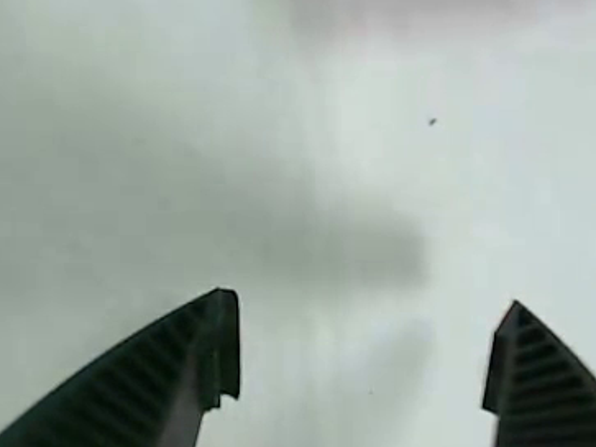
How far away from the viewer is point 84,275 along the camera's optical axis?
0.439ft

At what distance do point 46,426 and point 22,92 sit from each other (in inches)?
2.29

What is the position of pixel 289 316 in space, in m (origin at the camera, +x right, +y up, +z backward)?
(-0.002, -0.017, -0.138)

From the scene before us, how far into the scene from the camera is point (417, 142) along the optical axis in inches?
5.15

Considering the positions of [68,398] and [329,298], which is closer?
[68,398]

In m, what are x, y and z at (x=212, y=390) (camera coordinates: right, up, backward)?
(-0.014, -0.027, -0.119)

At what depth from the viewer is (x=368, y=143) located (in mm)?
130

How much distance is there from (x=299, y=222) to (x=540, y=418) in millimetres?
54

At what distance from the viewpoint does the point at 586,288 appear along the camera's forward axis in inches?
5.53

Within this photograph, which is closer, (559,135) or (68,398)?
(68,398)

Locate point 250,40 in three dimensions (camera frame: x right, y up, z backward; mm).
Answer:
(-8, 31, -124)

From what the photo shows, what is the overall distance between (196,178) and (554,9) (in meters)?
0.067

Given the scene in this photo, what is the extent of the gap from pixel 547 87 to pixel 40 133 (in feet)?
0.289

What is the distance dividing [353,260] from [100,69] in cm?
5.6

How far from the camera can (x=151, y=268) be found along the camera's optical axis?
134 millimetres

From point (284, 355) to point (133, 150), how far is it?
4.8 centimetres

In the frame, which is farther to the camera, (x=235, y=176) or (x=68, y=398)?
(x=235, y=176)

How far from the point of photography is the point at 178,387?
0.346ft

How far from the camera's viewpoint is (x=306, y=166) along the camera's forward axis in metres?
0.131

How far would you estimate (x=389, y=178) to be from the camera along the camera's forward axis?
132 mm

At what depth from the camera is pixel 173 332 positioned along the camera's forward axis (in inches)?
4.60
